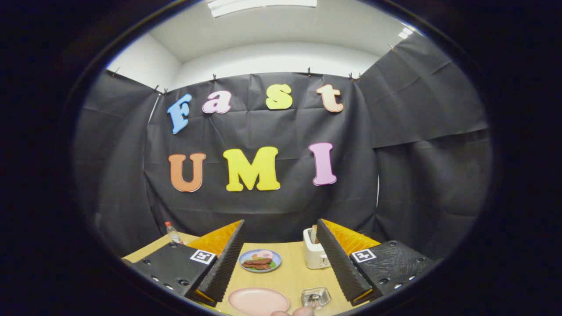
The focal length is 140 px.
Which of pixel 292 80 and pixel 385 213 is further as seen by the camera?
pixel 292 80

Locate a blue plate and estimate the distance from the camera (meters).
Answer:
[260, 260], 0.477 meters

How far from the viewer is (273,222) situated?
2.629 ft

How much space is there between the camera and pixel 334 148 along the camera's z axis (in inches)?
35.83

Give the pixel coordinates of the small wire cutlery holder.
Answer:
(316, 297)

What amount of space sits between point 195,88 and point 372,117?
60.05 inches

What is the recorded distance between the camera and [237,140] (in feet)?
2.885

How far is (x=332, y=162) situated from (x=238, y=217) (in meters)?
0.739

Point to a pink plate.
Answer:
[258,300]

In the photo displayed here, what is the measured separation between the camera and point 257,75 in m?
0.980

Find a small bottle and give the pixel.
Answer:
(173, 232)

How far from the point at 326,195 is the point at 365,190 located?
29.4cm

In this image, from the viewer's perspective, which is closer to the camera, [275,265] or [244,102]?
[275,265]

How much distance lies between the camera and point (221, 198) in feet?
2.645

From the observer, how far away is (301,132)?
0.932 metres

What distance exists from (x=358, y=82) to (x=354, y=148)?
735mm

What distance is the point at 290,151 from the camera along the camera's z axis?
904 mm

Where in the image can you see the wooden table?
[290, 274]

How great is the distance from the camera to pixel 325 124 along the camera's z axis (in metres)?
0.953

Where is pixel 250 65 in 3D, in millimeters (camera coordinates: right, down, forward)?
(-324, -1034, 1017)

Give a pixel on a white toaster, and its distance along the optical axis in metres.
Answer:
(314, 255), 0.398 metres

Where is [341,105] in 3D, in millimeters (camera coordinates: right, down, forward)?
(445, -496, 976)

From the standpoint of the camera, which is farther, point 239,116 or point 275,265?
point 239,116
